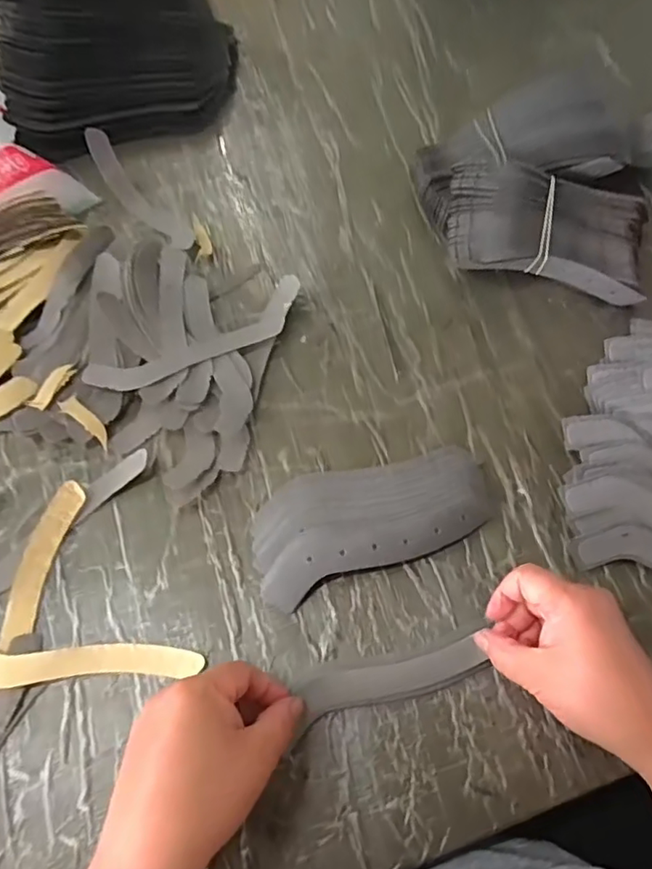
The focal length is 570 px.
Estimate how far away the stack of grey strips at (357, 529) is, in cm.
41.4
